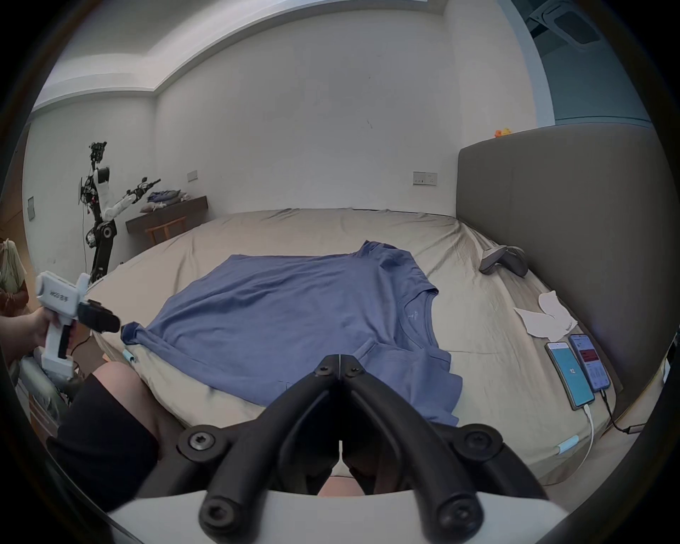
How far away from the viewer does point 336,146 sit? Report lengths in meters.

Point 336,146 is at a depth of 1.28 meters.

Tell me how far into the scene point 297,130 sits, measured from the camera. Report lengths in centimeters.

From the viewpoint of this photo, point 297,130 is 126 centimeters away.

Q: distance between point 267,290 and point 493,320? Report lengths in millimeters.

Straight-line distance, point 267,290 to point 493,320: 502 millimeters.

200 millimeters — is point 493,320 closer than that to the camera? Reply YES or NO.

NO

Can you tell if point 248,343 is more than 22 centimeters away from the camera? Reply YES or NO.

YES

